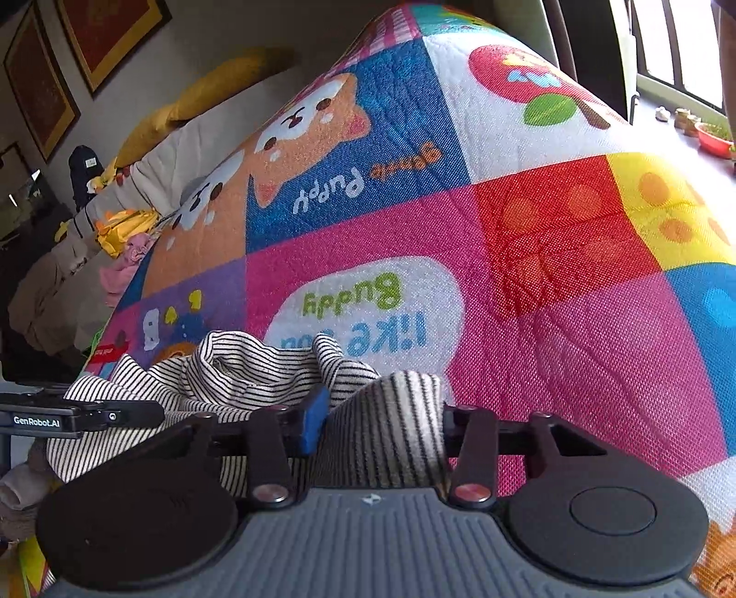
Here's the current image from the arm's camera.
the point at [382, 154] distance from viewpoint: 24.1cm
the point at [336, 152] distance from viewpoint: 26.1cm
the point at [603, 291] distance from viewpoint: 14.5cm
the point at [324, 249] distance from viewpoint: 25.0cm
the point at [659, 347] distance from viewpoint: 11.2cm
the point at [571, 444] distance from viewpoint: 7.4cm
